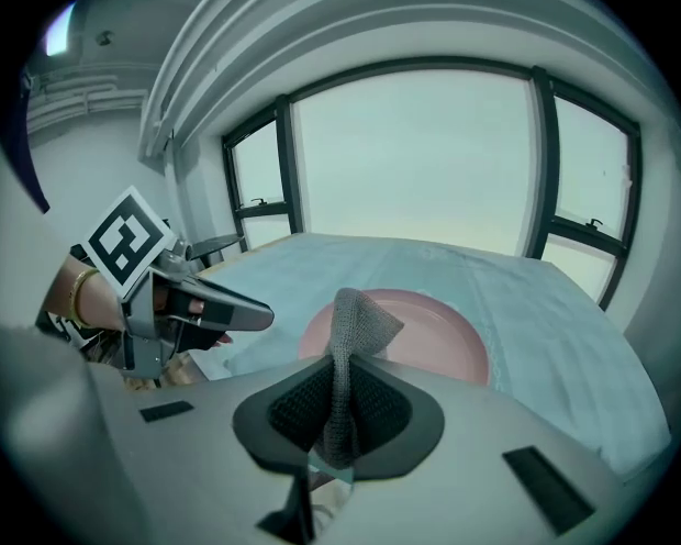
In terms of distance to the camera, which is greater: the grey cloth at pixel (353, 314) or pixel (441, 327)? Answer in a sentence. Measured from the camera, the farther of the grey cloth at pixel (353, 314) and pixel (441, 327) is pixel (441, 327).
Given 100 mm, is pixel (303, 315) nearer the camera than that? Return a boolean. false
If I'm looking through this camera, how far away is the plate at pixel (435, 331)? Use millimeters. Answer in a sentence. The plate at pixel (435, 331) is at a depth of 238 mm.
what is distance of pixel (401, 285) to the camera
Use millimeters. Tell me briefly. Pixel (401, 285) appears at a camera distance of 384 mm.
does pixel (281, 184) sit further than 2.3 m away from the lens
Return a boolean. false
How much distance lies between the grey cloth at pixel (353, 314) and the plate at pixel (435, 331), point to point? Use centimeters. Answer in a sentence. The grey cloth at pixel (353, 314) and the plate at pixel (435, 331) are 20.4 cm apart.
